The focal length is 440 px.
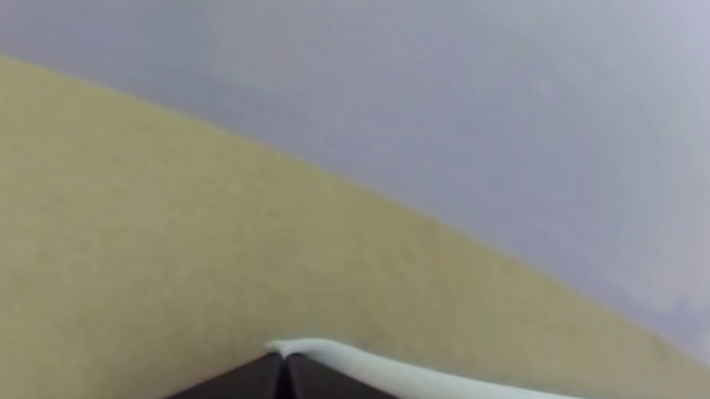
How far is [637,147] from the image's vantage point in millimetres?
307

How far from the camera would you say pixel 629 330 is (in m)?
0.248

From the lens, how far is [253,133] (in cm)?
31.5

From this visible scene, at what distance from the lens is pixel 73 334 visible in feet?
0.307

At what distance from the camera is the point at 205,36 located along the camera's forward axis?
0.260 meters

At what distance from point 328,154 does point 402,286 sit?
0.184m

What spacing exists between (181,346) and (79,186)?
0.061 meters

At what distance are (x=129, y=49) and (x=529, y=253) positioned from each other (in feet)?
1.268

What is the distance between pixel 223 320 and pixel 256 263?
2.3 cm

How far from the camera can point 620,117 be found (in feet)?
0.955

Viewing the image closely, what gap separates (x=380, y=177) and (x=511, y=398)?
21.4 centimetres

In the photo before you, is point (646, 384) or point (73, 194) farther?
point (646, 384)

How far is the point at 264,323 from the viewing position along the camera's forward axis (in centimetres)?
12.6

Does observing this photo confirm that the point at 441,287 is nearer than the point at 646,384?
Yes

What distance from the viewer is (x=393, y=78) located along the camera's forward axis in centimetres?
28.4

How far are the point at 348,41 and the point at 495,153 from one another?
0.141 m

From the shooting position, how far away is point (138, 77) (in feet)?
0.909

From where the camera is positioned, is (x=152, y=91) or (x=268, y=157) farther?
(x=152, y=91)

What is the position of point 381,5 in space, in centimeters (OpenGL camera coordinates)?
(1.9, 11.6, -24.7)

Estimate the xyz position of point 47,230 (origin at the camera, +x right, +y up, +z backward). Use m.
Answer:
(-0.089, -0.007, -0.105)

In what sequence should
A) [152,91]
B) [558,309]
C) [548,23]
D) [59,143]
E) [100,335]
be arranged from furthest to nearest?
[152,91], [548,23], [558,309], [59,143], [100,335]

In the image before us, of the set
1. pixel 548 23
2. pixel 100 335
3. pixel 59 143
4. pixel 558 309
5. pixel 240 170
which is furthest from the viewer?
pixel 548 23

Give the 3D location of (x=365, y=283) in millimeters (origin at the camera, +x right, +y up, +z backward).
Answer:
(4, -30, -154)
